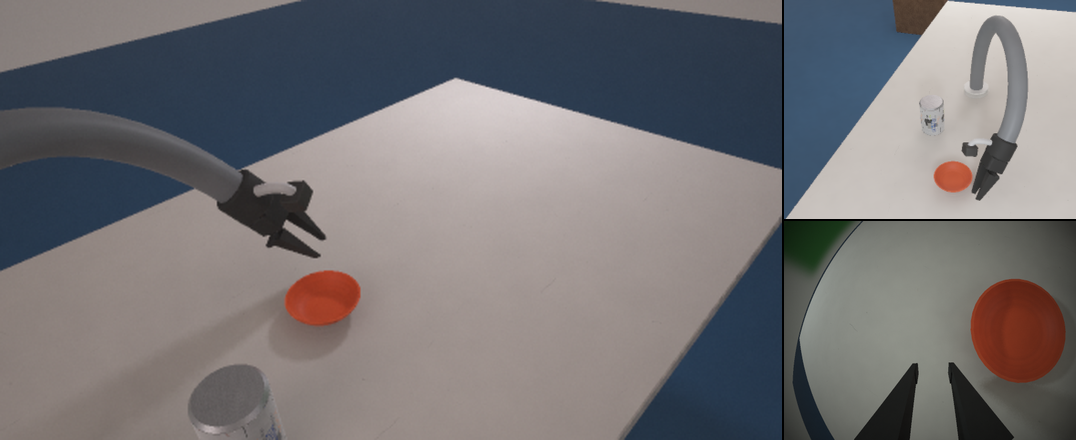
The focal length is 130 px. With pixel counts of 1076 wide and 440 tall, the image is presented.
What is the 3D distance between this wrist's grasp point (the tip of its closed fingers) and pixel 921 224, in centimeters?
30.6

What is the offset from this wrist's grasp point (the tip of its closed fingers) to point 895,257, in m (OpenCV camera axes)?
(-0.071, -0.180, 0.116)

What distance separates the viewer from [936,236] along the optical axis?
0.200m

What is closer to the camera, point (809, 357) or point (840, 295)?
point (840, 295)

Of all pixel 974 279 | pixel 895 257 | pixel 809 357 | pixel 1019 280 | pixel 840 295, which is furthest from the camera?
pixel 809 357

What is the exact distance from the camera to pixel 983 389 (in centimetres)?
12.1

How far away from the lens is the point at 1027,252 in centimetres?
12.8

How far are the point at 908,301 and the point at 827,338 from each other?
27.1cm

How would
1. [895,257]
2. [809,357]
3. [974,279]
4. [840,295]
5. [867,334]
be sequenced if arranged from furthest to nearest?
1. [809,357]
2. [840,295]
3. [895,257]
4. [867,334]
5. [974,279]

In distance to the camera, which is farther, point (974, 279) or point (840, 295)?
point (840, 295)

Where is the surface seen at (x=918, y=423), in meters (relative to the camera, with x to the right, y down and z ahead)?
(-0.014, 0.121, 0.138)

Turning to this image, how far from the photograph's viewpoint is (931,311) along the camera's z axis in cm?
16.7

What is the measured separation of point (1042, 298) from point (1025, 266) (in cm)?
6.2

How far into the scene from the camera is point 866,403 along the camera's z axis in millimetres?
177

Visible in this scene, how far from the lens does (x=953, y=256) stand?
6.86 inches

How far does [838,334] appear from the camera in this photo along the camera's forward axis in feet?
0.824

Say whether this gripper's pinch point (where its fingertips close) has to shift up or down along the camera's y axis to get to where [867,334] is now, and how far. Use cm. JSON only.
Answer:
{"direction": "up", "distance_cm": 2.7}

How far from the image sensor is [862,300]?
23.6 centimetres

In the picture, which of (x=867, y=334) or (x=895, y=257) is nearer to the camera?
(x=867, y=334)

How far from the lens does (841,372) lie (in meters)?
0.220

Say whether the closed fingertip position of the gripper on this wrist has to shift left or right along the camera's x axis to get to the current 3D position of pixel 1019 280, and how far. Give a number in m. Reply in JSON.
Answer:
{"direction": "right", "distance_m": 0.091}

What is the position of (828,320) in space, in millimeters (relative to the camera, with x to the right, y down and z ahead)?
(-296, -27, 295)

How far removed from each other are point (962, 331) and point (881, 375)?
13.1 centimetres

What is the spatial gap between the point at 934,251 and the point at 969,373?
7.69 inches

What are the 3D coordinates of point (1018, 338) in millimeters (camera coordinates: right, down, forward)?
(93, 8, 115)

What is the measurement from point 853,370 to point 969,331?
0.692 ft

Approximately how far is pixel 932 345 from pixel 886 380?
8.7cm
